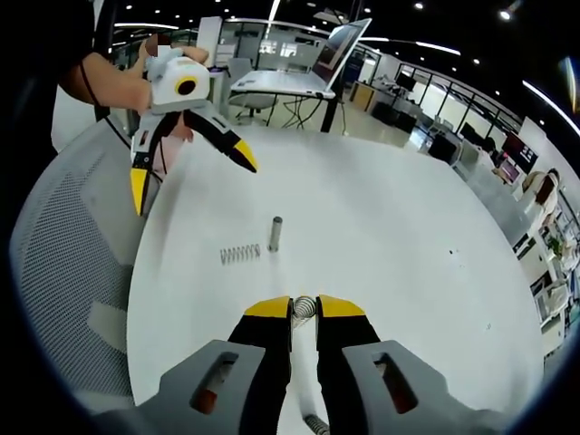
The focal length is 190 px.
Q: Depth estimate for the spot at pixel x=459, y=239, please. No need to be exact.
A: approximately 0.37 meters
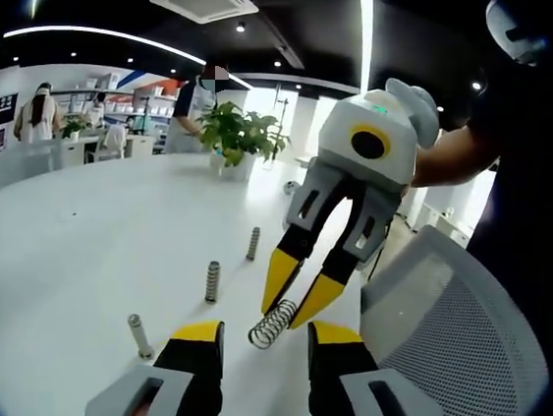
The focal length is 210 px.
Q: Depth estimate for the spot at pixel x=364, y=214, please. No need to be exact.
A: approximately 0.15 meters
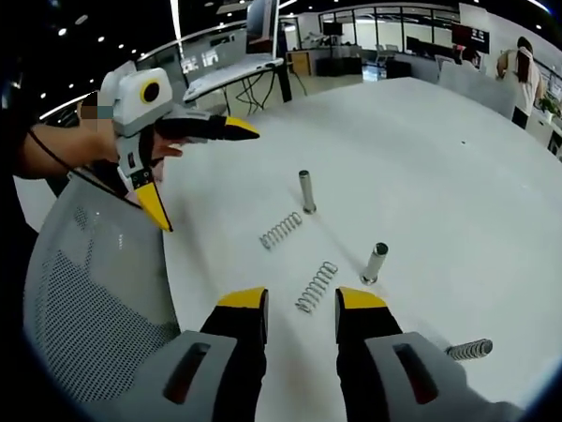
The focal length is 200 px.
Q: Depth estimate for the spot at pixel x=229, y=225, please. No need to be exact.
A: approximately 0.25 meters
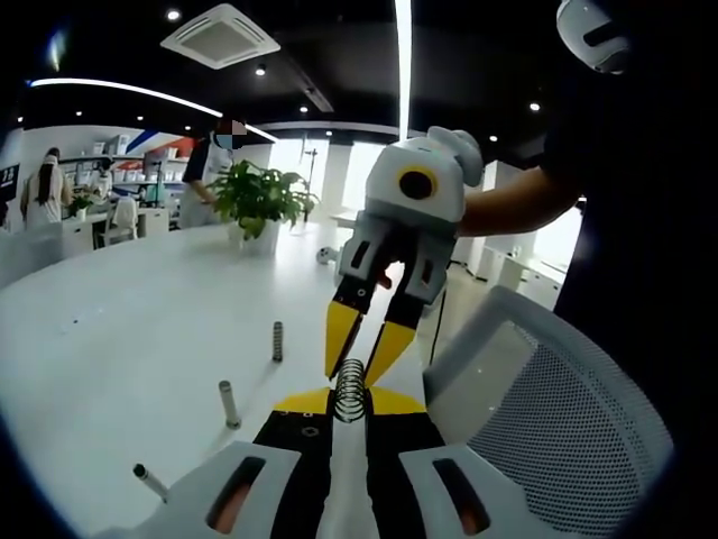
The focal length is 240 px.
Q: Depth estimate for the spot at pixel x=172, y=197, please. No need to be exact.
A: approximately 3.05 meters
